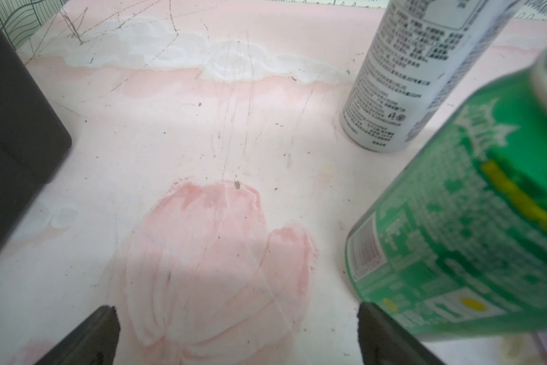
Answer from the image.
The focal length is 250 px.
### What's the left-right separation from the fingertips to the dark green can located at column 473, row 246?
66 millimeters right.

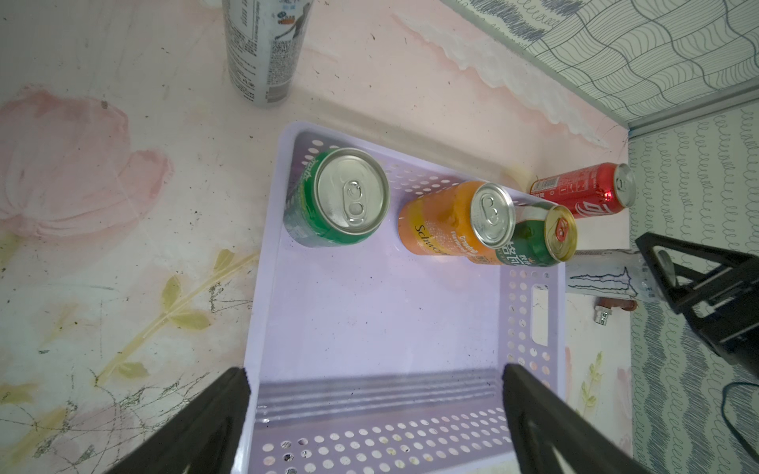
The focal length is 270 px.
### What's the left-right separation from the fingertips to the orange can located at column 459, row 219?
72 millimeters right.

